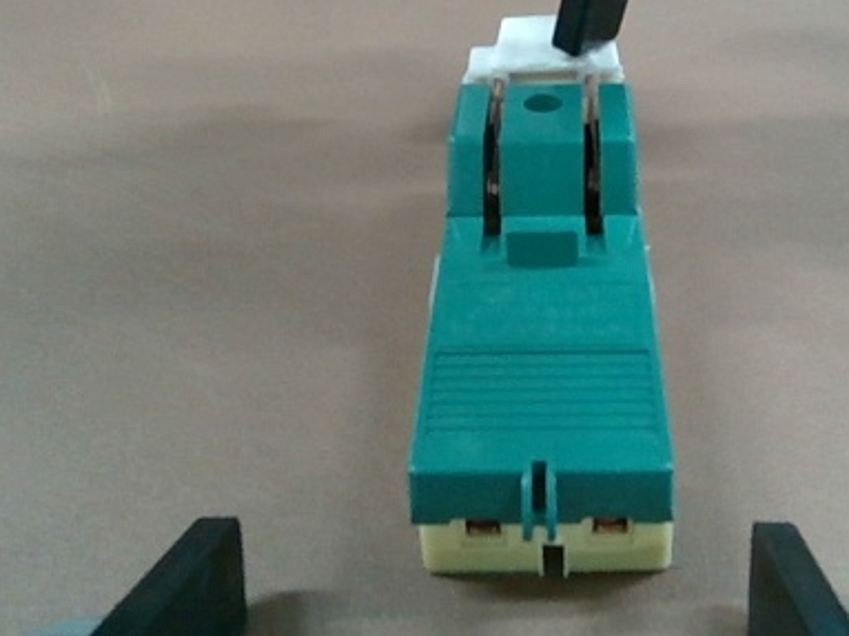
The estimated depth of the load switch from the camera is fifteen centimetres.
The real-world width of the load switch is close to four centimetres.
